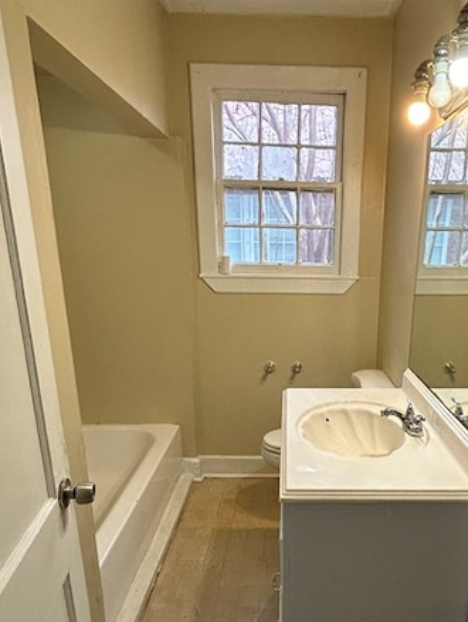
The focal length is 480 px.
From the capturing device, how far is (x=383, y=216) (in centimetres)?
269

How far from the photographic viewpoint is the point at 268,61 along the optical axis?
2.71m

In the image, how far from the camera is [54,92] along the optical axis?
279 cm

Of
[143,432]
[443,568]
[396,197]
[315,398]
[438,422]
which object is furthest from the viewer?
[143,432]

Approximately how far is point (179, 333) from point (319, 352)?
0.83 meters

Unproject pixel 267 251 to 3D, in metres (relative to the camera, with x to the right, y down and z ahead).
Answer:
(0.22, -0.31, 2.86)

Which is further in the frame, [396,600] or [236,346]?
[236,346]

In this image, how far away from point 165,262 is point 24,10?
1.63 meters

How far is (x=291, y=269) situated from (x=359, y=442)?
1.36m

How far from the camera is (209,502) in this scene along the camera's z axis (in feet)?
8.82

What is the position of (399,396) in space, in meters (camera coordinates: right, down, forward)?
(0.68, 0.36, 1.86)

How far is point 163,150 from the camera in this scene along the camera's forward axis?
2.80 m

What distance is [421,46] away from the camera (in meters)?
2.06

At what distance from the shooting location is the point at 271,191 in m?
2.83

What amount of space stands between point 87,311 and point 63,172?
727 mm

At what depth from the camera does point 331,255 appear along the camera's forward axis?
2.82 m

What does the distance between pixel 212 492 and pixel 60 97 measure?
7.37ft

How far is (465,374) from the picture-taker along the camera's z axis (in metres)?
1.45

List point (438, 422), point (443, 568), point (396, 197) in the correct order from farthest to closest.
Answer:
point (396, 197) → point (438, 422) → point (443, 568)

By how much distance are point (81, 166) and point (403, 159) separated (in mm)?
1657

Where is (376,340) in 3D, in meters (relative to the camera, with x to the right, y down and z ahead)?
(0.87, 0.20, 2.80)

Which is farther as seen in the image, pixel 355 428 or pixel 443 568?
pixel 355 428

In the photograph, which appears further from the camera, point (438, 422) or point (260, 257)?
point (260, 257)
